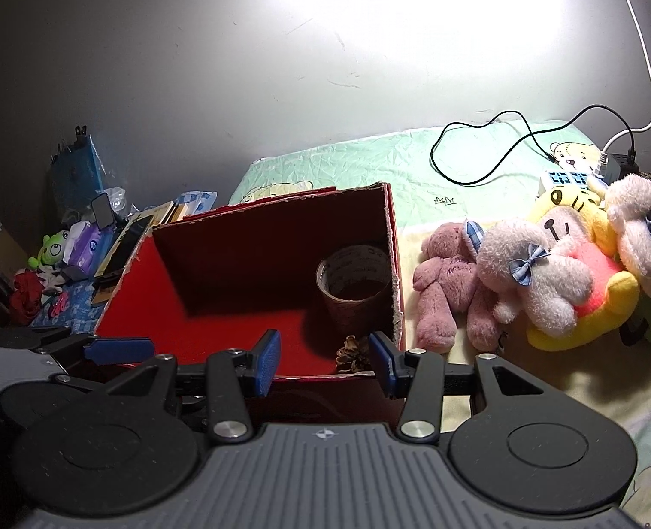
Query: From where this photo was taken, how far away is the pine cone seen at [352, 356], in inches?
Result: Estimated at 11in.
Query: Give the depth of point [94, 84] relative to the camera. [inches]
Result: I'd estimate 22in.
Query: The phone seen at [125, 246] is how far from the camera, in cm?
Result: 58cm from the camera.
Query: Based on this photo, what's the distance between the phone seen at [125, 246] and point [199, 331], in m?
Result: My estimate is 0.34m.
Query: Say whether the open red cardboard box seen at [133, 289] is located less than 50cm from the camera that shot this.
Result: yes
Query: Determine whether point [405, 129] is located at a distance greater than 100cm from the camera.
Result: no
